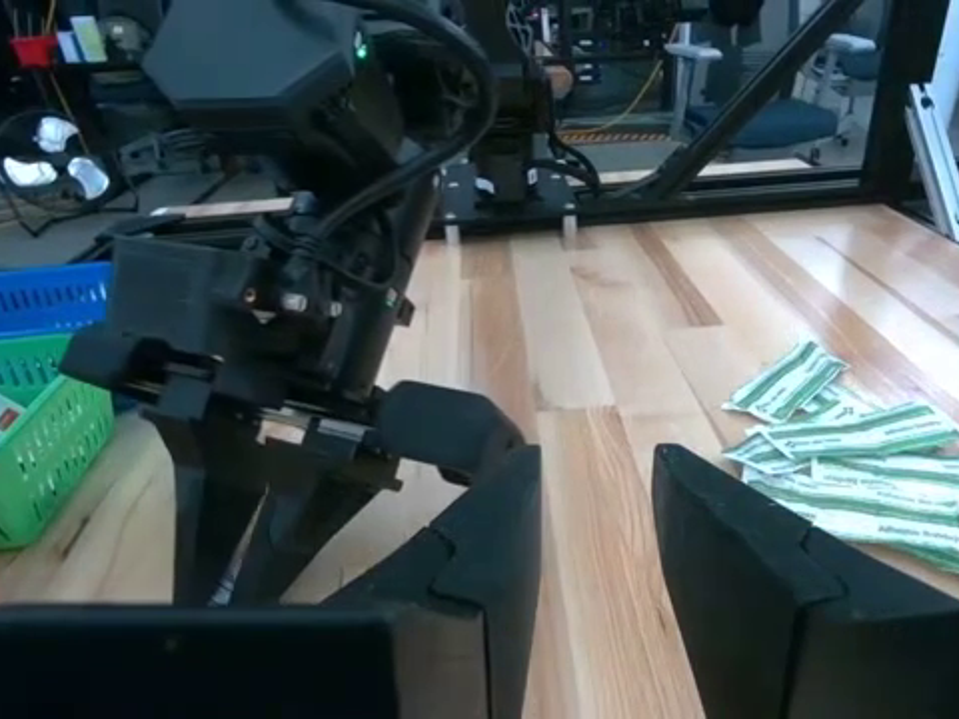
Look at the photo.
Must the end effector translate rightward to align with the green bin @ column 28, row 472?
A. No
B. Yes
A.
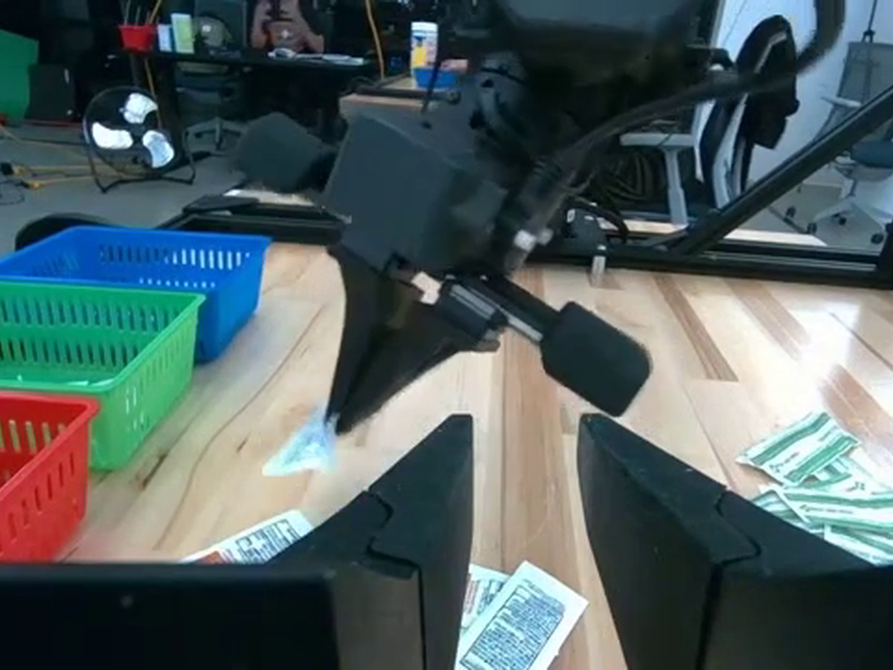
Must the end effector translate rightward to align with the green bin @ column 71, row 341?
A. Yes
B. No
B.
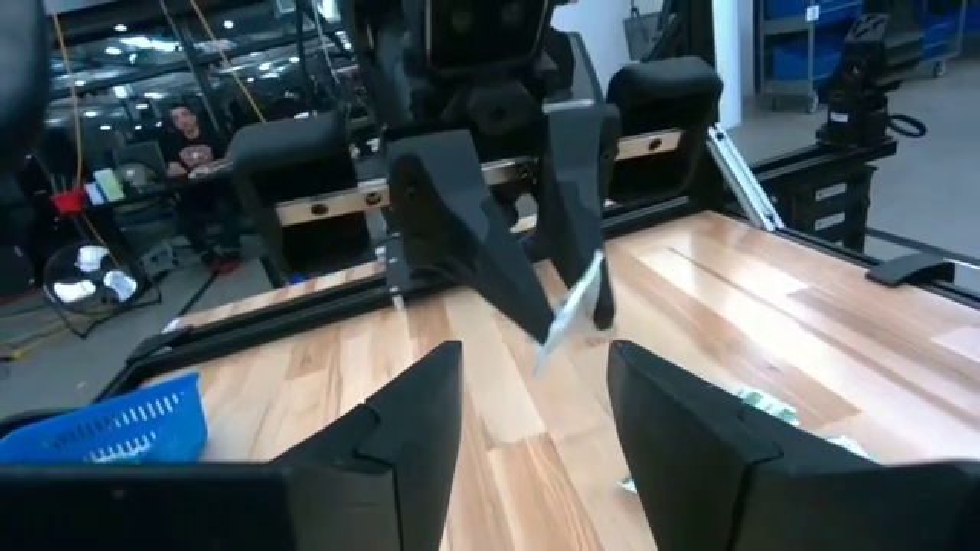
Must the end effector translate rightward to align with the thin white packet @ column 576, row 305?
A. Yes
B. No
A.
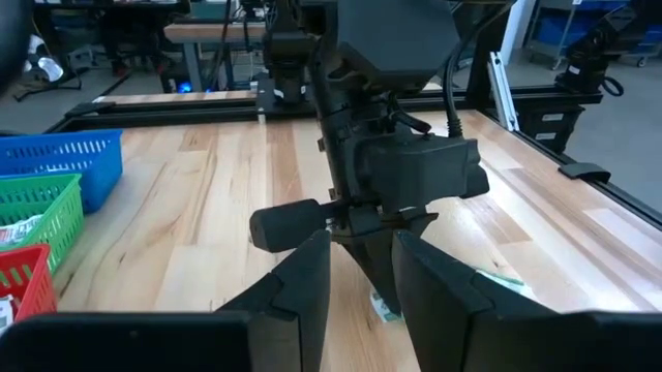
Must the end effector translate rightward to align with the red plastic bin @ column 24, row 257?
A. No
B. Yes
A.
